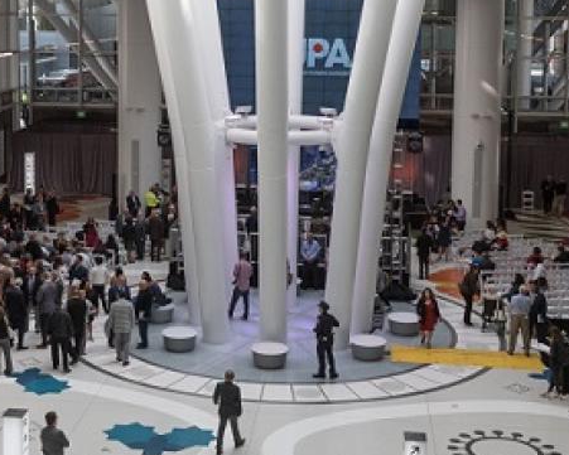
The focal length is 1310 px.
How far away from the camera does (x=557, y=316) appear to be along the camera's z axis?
2478 centimetres

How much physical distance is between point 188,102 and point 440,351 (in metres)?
6.41

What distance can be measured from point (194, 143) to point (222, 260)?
7.38 ft

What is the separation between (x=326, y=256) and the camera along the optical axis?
29260mm

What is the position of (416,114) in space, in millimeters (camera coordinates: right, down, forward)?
(3137, -2694, 31431)

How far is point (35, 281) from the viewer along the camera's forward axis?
2385 centimetres

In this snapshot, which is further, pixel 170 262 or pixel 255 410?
pixel 170 262

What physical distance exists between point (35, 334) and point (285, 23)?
8.05 m

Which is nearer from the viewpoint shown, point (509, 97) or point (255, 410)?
point (255, 410)

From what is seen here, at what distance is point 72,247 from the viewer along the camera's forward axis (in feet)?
93.9

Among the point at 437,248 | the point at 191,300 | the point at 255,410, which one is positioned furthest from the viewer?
the point at 437,248

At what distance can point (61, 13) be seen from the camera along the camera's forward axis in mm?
46036

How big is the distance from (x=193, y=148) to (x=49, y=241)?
11.6m

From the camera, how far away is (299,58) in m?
26.2

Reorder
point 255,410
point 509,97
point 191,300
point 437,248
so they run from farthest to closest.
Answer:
point 509,97 > point 437,248 > point 191,300 > point 255,410

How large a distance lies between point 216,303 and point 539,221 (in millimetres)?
20128

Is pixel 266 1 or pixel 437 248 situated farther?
pixel 437 248

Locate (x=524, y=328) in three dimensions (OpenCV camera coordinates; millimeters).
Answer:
(4273, 1806, 23682)

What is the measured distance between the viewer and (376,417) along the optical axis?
64.6ft

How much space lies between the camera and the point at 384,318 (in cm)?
2570

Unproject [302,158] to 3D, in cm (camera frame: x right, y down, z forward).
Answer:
(45, -180, 3423)

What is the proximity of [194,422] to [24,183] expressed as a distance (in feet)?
89.5

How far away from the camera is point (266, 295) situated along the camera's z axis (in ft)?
74.9
